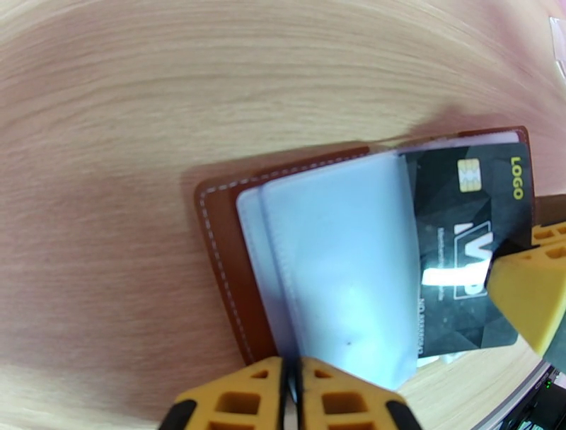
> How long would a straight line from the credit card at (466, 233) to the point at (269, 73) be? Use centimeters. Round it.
9 cm
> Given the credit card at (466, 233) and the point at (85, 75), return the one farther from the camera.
the credit card at (466, 233)
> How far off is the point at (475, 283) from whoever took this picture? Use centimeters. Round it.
10 cm
